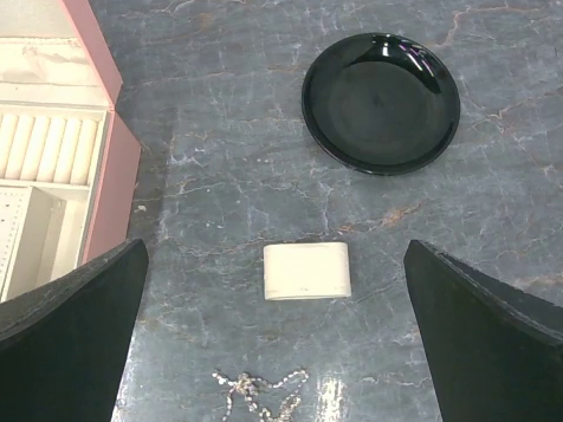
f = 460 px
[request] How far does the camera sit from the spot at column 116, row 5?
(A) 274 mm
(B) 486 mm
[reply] (B)
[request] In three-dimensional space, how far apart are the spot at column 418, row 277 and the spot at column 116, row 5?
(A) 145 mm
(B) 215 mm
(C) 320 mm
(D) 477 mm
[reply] (D)
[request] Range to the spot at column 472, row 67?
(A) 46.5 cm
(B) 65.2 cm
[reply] (A)
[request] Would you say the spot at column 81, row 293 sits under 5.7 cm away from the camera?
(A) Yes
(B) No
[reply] (B)
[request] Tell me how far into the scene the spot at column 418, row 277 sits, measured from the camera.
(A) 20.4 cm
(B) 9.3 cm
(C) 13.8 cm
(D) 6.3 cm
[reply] (C)
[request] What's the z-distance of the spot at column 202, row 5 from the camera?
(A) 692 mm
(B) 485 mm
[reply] (B)
